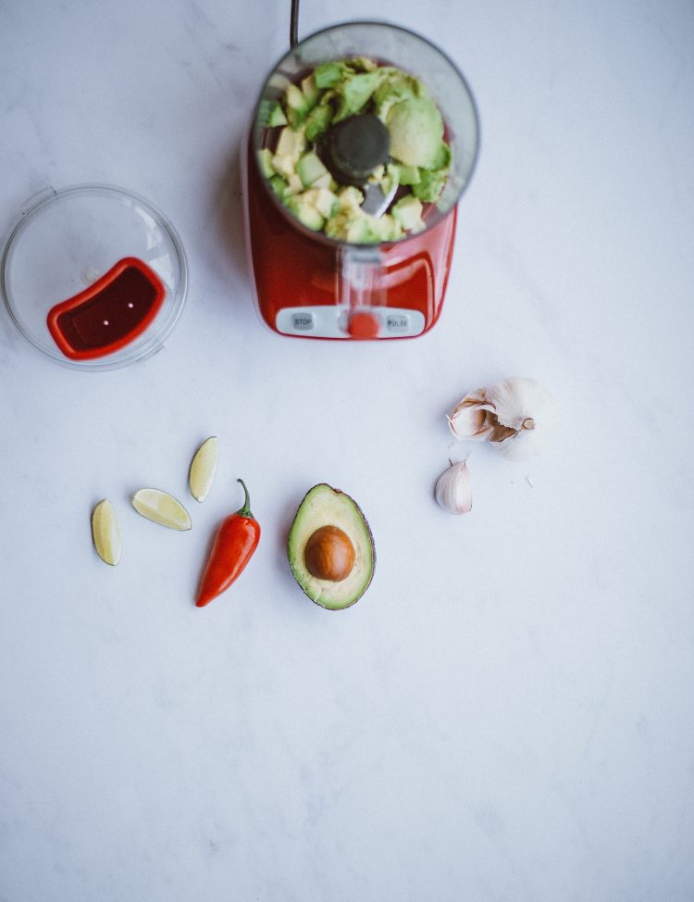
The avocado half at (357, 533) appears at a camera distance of 78.8 cm.
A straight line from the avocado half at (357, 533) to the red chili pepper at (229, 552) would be 9.9 cm long.
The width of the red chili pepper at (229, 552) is 3.0 cm.
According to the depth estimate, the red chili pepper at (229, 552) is 78.3 cm from the camera.
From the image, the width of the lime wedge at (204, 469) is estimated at 2.0 cm.
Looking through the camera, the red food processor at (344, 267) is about 68.7 cm away.
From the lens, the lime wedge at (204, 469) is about 79.0 cm away.
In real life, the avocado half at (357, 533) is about 9.8 cm long.
